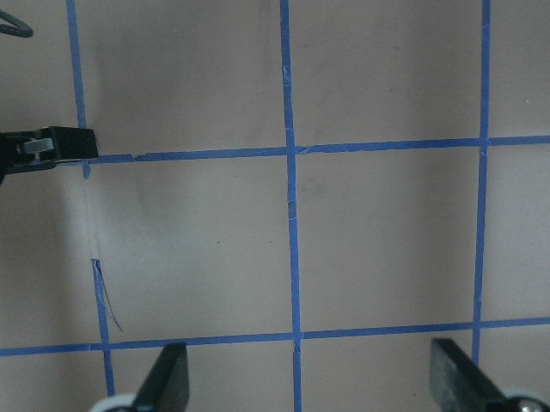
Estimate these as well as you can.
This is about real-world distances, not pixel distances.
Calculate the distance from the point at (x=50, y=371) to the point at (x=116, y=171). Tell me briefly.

27.8 cm

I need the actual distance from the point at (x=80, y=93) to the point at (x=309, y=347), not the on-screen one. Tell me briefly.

Estimated: 42.2 cm.

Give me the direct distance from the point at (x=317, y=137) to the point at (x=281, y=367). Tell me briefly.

About 30.2 cm.

